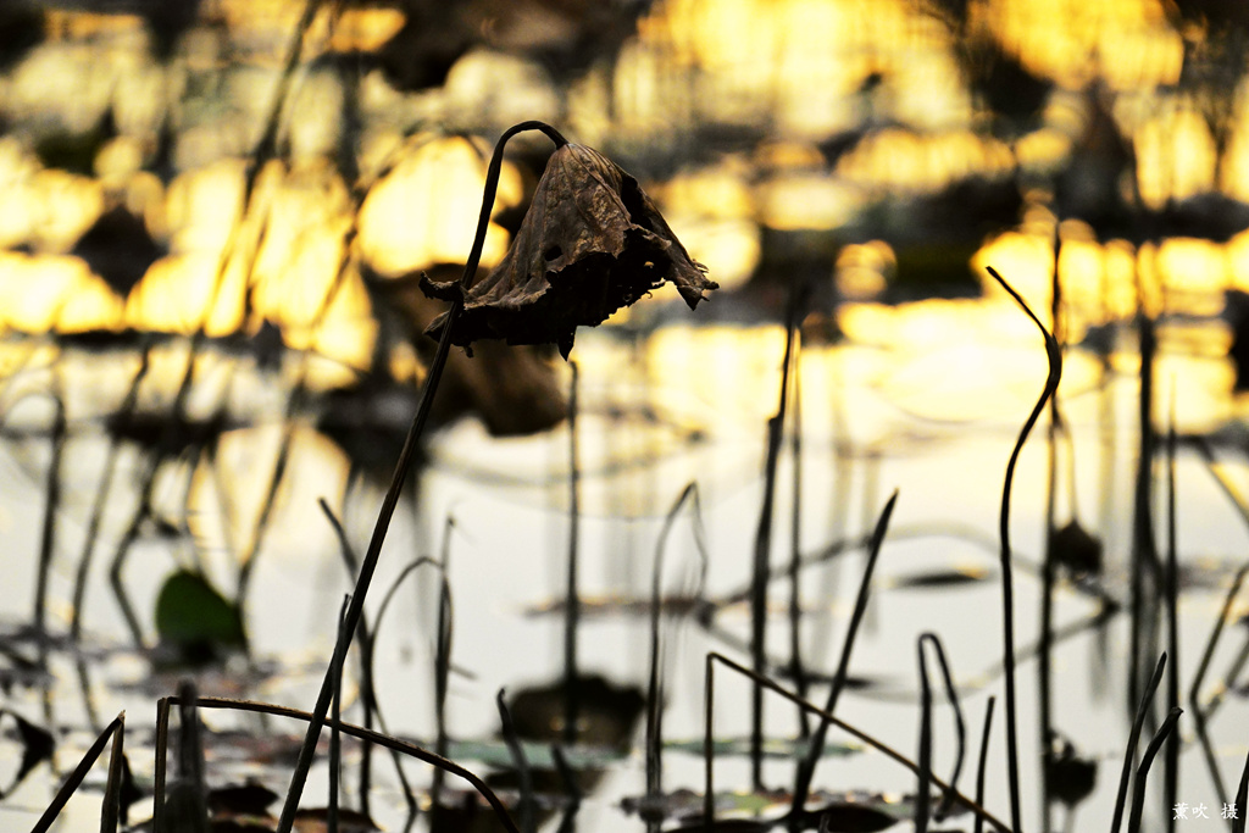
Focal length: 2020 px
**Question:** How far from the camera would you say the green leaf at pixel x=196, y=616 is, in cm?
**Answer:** Approx. 244.1 centimetres

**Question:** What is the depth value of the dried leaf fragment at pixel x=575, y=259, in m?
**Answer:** Approx. 1.489 metres

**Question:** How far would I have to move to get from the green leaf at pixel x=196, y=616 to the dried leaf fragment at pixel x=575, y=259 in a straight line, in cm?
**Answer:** Approx. 112.4 centimetres

